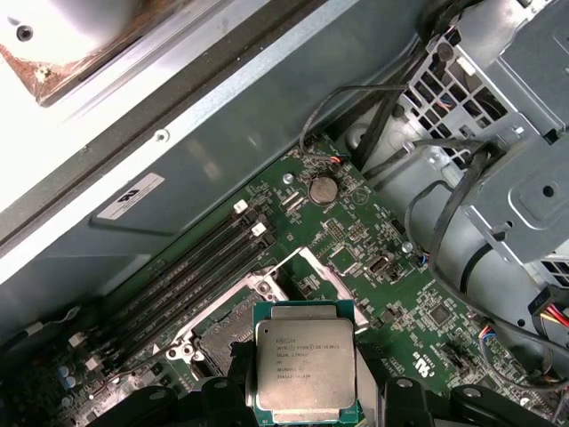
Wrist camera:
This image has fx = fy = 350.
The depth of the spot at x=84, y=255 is 17.7 cm.
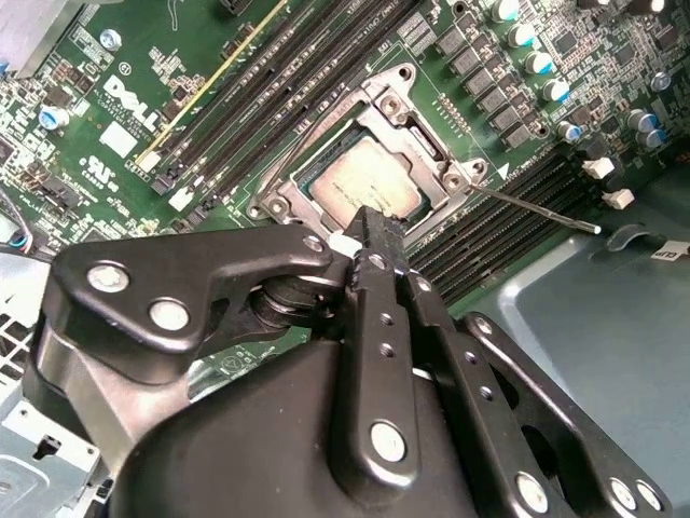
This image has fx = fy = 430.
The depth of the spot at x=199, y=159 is 19.5 cm.
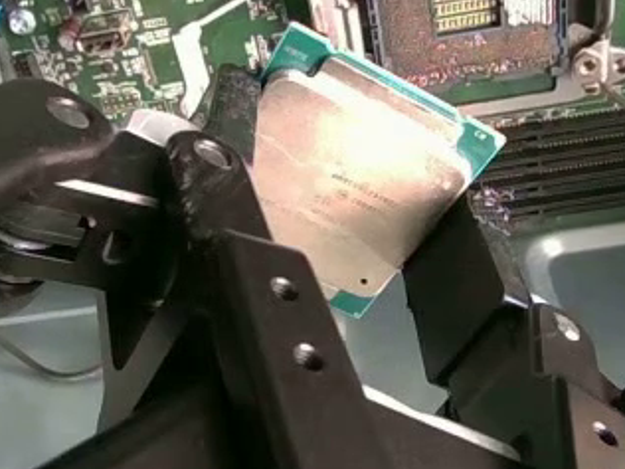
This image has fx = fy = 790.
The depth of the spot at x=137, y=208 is 10.9 cm.
